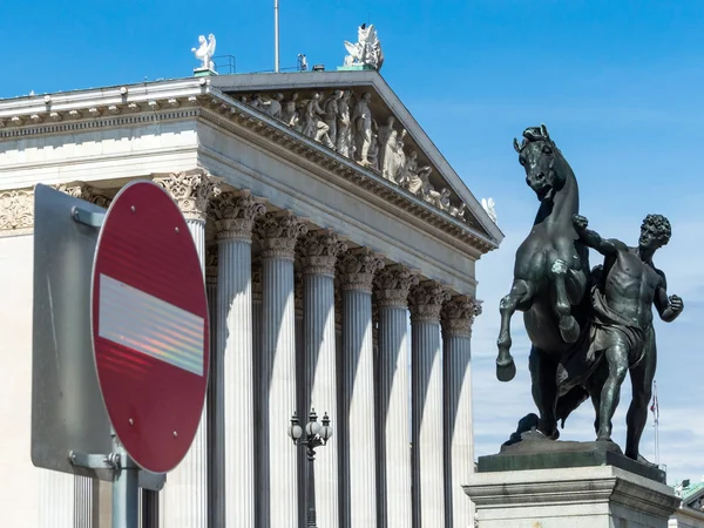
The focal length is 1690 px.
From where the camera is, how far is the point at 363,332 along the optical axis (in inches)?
2685

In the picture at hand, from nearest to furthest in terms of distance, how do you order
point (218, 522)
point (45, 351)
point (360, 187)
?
1. point (45, 351)
2. point (218, 522)
3. point (360, 187)

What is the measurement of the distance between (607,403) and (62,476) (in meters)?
39.7

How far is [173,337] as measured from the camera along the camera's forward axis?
5.20 m

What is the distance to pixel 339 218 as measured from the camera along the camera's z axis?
6669 cm

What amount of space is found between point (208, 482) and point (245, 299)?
655 cm

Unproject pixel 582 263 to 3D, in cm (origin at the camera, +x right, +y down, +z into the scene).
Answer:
(206, -1, 1506)

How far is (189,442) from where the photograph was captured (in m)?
5.32

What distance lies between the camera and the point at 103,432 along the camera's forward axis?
4918 millimetres

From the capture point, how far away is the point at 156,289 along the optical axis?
5.11 m

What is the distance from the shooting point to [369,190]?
2697 inches

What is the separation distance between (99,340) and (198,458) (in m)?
50.6

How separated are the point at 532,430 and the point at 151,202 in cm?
1008

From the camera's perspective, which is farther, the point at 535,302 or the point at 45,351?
the point at 535,302

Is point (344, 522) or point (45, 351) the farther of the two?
point (344, 522)

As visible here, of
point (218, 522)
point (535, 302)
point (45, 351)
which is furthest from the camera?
point (218, 522)

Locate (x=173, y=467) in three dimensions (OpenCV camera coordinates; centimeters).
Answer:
(-55, 62, 517)

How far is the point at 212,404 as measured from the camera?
204 ft

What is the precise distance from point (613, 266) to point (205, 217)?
141ft

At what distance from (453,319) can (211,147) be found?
957 inches

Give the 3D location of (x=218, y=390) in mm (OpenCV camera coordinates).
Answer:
(-4560, 4319, 57844)

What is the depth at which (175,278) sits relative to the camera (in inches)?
207

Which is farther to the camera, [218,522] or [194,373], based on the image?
[218,522]
